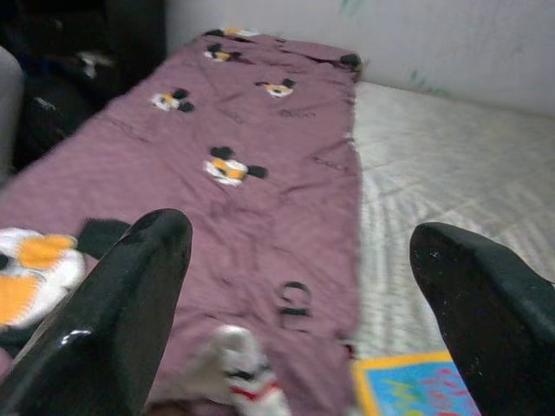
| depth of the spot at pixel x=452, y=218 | 726 millimeters |
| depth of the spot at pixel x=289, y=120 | 931 millimeters |
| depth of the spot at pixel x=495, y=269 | 69 millimeters |
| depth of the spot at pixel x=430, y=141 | 1020 millimeters |
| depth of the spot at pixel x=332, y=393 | 341 millimeters |
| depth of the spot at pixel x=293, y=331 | 390 millimeters |
